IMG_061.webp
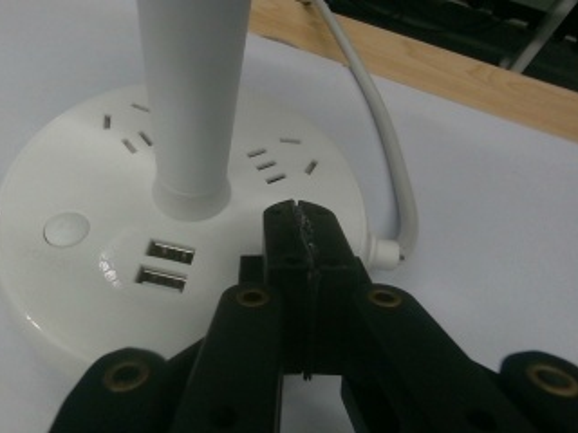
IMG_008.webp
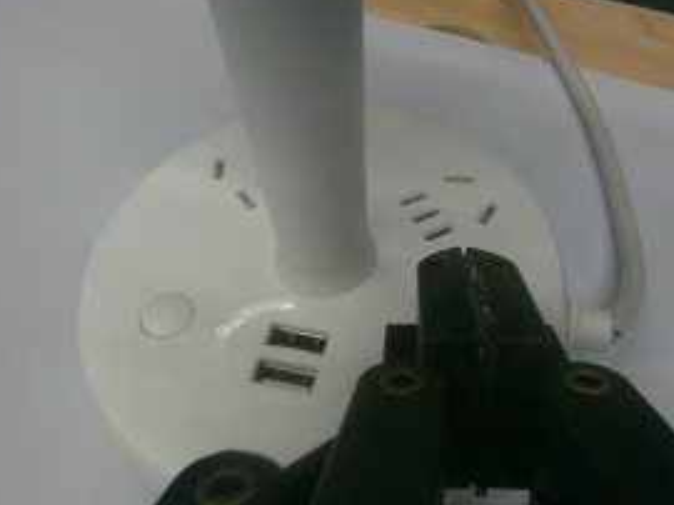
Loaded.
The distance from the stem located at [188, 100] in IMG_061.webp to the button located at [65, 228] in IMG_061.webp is 56 mm.
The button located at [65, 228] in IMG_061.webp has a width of 12 mm.
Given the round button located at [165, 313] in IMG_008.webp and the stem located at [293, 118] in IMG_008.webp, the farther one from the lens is the round button.
